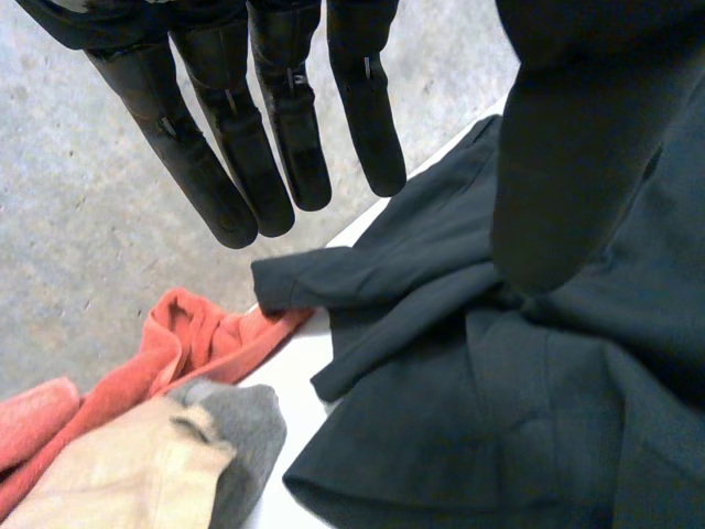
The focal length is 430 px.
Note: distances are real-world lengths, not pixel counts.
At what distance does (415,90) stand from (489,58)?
7.92 inches

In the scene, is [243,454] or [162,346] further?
[162,346]

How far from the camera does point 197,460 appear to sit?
0.245 metres

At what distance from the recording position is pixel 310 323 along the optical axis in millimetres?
475

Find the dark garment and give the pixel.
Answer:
(463, 419)

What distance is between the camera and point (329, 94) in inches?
27.84

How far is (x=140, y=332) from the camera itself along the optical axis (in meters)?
0.638

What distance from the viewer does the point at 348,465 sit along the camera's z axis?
0.819 feet

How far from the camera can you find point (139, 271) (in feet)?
2.060

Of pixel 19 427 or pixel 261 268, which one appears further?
pixel 261 268

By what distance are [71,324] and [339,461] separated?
51.3cm

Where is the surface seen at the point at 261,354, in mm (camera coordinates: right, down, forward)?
(-98, 92, 461)

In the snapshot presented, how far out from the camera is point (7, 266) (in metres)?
0.551

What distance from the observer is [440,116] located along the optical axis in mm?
815

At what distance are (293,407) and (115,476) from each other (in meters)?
0.134

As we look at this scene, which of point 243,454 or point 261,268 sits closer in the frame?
point 243,454

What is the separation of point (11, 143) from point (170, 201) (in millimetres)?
197

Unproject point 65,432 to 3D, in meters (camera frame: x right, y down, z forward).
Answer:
(-0.229, 0.131, 0.340)
